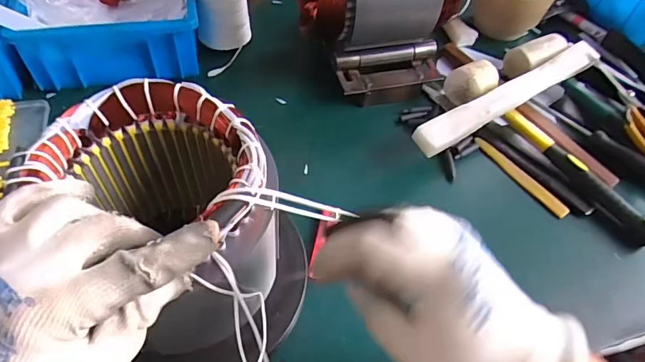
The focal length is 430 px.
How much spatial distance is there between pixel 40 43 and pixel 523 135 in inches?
22.13

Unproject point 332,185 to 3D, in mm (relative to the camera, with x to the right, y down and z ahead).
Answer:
(11, 5, 478)

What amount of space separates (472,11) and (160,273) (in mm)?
630

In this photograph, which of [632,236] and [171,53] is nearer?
[632,236]

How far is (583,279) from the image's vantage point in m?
0.46

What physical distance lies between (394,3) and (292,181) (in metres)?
0.24

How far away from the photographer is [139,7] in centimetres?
54.7

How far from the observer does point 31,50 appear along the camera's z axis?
1.575 feet

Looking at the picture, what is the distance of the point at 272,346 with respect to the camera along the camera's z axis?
365 mm

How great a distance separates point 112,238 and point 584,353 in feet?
0.81

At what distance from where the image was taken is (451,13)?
497 millimetres

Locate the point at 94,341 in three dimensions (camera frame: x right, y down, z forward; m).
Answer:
(-0.106, 0.075, 0.202)

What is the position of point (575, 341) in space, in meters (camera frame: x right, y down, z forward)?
(0.133, 0.084, 0.228)

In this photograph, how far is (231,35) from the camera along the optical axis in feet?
1.87

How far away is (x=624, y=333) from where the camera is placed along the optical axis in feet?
1.37

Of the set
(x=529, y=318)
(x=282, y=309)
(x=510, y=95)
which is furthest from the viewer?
(x=510, y=95)

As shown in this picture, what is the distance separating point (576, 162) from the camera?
49.7cm

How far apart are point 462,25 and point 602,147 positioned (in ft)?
0.84

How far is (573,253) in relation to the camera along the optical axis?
1.534 feet

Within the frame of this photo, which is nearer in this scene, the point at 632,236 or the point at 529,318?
the point at 529,318

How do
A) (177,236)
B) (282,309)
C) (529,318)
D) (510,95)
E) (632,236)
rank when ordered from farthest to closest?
1. (510,95)
2. (632,236)
3. (282,309)
4. (529,318)
5. (177,236)

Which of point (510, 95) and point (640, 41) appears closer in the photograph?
point (510, 95)

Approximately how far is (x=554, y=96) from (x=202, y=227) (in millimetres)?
544
